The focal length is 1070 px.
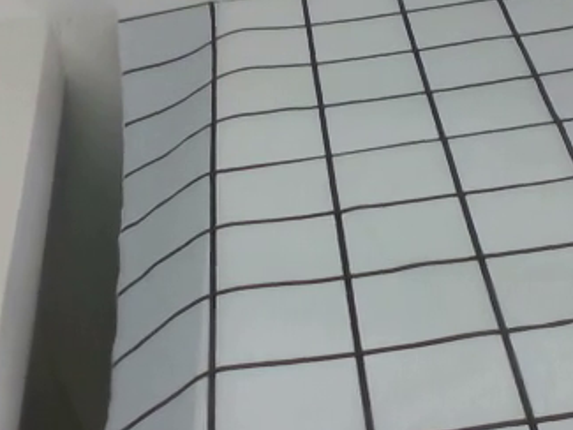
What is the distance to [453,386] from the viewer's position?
1.024 ft

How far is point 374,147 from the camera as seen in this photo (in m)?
0.413

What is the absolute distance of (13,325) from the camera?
36.3 centimetres

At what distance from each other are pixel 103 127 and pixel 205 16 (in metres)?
0.079

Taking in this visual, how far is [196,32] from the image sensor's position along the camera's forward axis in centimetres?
50.0

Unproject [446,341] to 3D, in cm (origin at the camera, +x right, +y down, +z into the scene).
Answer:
(4.9, 3.9, 32.7)

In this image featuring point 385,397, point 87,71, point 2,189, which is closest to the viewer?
point 385,397

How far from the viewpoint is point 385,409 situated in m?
0.309

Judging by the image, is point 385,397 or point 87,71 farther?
point 87,71

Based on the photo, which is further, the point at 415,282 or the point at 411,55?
the point at 411,55

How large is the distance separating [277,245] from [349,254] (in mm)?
26

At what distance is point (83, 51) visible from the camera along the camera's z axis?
0.531 meters

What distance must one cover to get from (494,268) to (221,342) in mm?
93

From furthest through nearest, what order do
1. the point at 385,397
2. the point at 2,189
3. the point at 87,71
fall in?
the point at 87,71 → the point at 2,189 → the point at 385,397

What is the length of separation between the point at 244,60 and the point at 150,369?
0.179 m

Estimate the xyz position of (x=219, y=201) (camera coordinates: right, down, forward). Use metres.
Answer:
(-0.024, -0.005, 0.397)

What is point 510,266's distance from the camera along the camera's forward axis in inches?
13.78

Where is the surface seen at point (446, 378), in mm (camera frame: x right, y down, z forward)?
(48, 49, 316)

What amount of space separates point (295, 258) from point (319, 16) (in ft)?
0.559

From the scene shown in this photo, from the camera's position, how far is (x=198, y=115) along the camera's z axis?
44.6 centimetres

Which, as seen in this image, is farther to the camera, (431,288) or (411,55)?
(411,55)

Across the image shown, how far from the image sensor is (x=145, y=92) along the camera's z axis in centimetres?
46.6

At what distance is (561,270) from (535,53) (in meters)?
0.140
